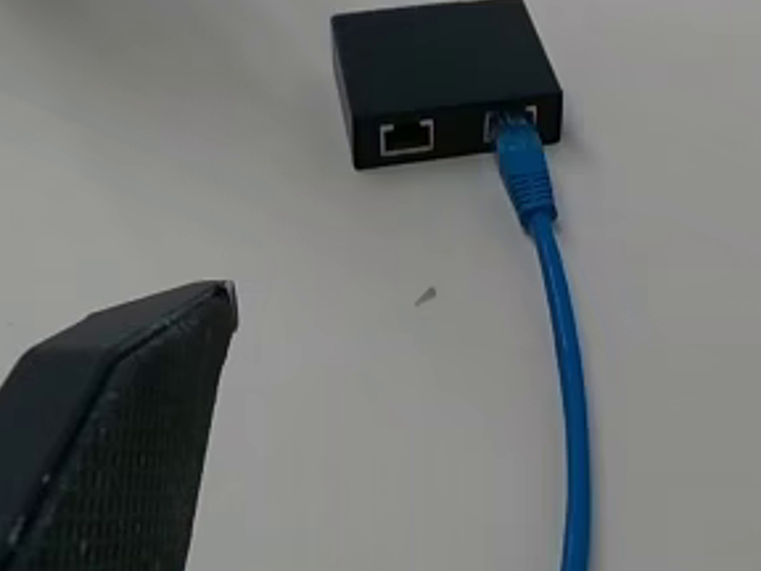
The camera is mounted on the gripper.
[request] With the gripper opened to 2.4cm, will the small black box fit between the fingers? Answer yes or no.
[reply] no
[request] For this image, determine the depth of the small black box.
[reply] about 25.0cm
